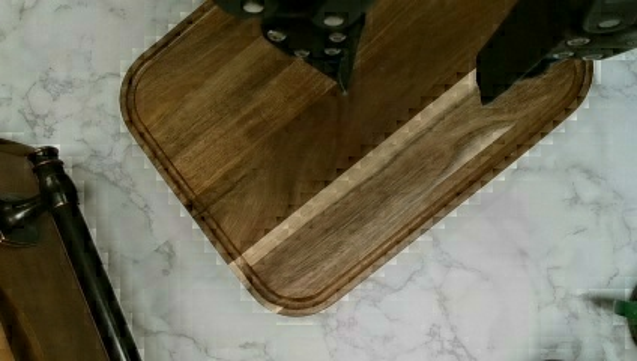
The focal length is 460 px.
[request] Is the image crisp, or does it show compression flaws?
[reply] It shows compression flaws, with blocky, jagged patches along some edges.
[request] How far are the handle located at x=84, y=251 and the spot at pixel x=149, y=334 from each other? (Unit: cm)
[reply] 11.7
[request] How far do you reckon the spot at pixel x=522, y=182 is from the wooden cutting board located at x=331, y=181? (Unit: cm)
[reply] 17.8
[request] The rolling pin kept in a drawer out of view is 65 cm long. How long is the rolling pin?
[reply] The rolling pin is 65 cm long.
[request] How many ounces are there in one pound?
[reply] 16 ounces
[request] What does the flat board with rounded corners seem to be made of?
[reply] It seems to be made of wood, with visible brown grain.
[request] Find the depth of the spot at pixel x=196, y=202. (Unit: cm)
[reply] 45.5
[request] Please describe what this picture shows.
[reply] A brown board with rounded corners lies on a white marble-patterned surface, with black gripper fingers at the top, a dark metal bar at the left and a bit of something green at the right edge.
